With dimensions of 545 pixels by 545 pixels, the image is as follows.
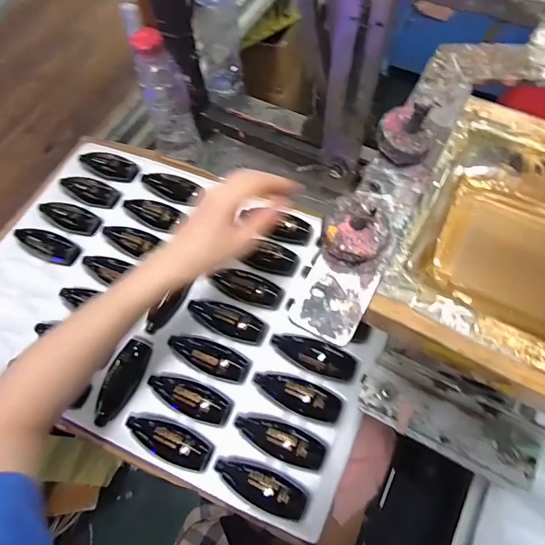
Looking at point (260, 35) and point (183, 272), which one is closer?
point (183, 272)

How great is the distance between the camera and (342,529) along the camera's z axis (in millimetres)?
419

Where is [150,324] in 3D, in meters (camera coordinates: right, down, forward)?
(-0.155, 0.066, 0.501)

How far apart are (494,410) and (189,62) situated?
1.823 ft

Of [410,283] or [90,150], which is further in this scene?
[90,150]

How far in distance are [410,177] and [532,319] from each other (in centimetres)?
9.9

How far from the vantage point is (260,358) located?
48.1 cm

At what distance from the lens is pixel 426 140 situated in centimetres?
21.4

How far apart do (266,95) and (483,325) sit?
1269 mm

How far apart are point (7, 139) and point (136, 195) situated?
402 mm

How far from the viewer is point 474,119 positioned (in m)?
0.24

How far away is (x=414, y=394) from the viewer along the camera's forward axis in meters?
0.33

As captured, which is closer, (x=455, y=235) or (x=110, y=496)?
(x=455, y=235)

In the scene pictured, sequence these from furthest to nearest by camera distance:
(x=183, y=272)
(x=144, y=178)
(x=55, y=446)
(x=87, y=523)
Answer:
(x=87, y=523) → (x=55, y=446) → (x=144, y=178) → (x=183, y=272)

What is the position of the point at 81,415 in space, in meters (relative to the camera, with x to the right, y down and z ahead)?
(-0.226, 0.169, 0.469)

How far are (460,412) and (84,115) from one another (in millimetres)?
815

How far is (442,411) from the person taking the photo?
1.060ft

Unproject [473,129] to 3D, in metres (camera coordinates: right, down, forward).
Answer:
(0.123, -0.087, 0.242)

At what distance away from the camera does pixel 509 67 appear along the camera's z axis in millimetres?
253

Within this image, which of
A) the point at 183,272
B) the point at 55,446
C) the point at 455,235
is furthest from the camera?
the point at 55,446

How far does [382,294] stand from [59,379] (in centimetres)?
28.5

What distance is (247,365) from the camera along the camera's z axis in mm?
477

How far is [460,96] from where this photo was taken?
9.65 inches
